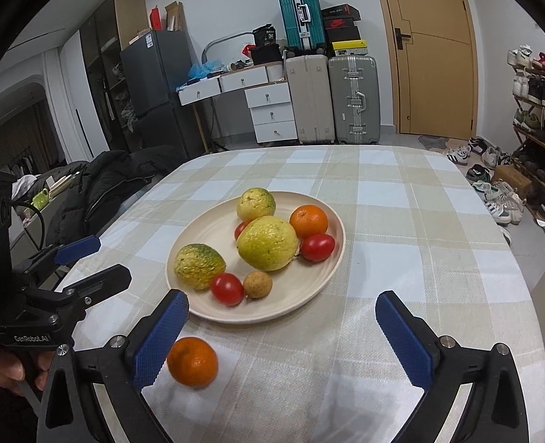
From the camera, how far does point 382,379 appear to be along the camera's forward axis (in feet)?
0.401

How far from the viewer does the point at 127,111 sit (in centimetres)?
215.4

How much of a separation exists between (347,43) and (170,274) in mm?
1801

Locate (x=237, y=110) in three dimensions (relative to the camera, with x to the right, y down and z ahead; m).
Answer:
(-0.387, -1.217, 2.276)

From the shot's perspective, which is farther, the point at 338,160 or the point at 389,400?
the point at 338,160

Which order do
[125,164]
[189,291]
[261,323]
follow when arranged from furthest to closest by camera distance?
[125,164] > [189,291] > [261,323]

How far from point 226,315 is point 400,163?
1.343ft

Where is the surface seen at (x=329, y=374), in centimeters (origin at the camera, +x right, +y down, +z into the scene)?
(4.1, 11.3, 13.8)

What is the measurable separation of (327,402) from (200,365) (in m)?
0.094

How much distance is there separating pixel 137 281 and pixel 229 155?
17.06 inches

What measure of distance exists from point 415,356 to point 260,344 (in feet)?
0.446

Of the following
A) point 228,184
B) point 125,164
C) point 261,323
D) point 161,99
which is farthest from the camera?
point 161,99

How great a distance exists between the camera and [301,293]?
0.657 feet

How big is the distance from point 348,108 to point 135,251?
1501 mm

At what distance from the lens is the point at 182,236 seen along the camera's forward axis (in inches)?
10.81

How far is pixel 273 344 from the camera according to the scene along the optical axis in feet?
0.550

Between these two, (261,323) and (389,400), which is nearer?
(389,400)

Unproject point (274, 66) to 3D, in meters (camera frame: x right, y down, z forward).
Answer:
(0.004, -1.182, 1.449)

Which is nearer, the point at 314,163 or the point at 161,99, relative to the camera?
the point at 314,163

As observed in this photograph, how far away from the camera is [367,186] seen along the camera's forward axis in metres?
0.339

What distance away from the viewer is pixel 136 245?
330 millimetres

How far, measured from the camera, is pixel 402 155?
0.421 meters

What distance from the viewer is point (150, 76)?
1822 mm
